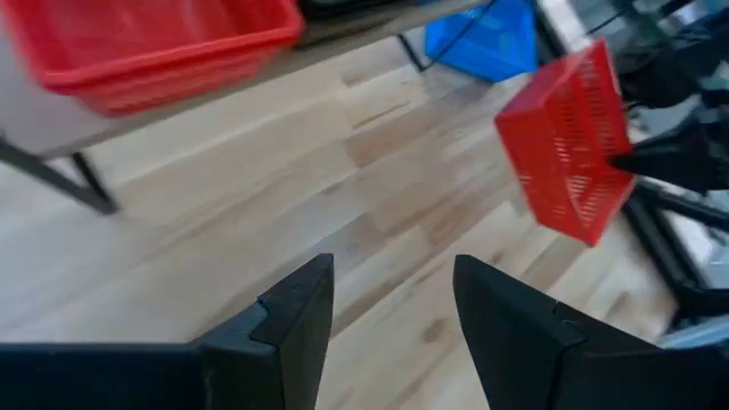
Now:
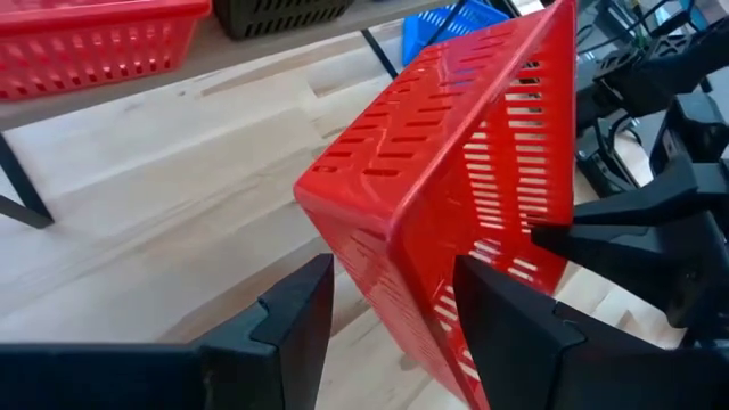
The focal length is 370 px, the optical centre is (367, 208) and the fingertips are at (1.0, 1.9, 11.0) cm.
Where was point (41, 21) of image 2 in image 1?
[163, 61]
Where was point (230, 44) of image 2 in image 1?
[294, 54]
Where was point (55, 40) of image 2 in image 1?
[169, 72]
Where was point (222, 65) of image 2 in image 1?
[285, 72]
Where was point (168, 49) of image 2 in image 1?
[251, 68]
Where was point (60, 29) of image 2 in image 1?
[176, 64]
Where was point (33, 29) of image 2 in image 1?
[156, 66]
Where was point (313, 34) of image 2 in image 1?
[363, 39]
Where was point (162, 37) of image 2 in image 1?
[252, 60]
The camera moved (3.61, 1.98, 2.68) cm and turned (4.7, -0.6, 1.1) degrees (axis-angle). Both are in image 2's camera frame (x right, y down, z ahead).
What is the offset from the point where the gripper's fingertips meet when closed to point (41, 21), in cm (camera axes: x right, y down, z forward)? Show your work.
Same point in image 1: (163, 61)
Lens distortion: small
With the camera's turn undone = (163, 61) rotated by (-4.7, 0.6, -1.1) degrees = (171, 100)
Disparity in x = 171 − 41 = 130 px
Pixels from centre = 171 − 367 = -196 px
Depth = (focal length × move right − pixels from centre × move ahead) ÷ disparity = (370 × 3.61 − (-196) × 2.68) ÷ 130 = (1335.7 − (-525.28)) ÷ 130 = 1860.98 ÷ 130 = 14.3 cm
Right of the camera = (x − centre x) × depth ÷ focal length = (41 − 367) × 14.3 ÷ 370 = -12.6 cm
Down from the camera = (y − centre y) × depth ÷ focal length = (21 − 208) × 14.3 ÷ 370 = -7.2 cm
From the fingertips = (right, down, depth) − fingertips = (-12.6, -7.2, 14.3) − (1.0, 1.9, 11.0) = (-13.6, -9.1, 3.3) cm
Between the fingers? no
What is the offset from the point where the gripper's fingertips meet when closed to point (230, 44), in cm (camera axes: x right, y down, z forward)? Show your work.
Same point in image 1: (294, 54)
Lens distortion: small
With the camera's turn undone = (294, 54) rotated by (-4.7, 0.6, -1.1) degrees = (298, 90)
Disparity in x = 298 − 230 = 68 px
Pixels from centre = 298 − 367 = -69 px
Depth = (focal length × move right − pixels from centre × move ahead) ÷ disparity = (370 × 3.61 − (-69) × 2.68) ÷ 68 = (1335.7 − (-184.92)) ÷ 68 = 1520.62 ÷ 68 = 22.4 cm
Right of the camera = (x − centre x) × depth ÷ focal length = (230 − 367) × 22.4 ÷ 370 = -8.3 cm
Down from the camera = (y − centre y) × depth ÷ focal length = (44 − 208) × 22.4 ÷ 370 = -9.9 cm
From the fingertips = (right, down, depth) − fingertips = (-8.3, -9.9, 22.4) − (1.0, 1.9, 11.0) = (-9.3, -11.8, 11.4) cm
Between the fingers? no
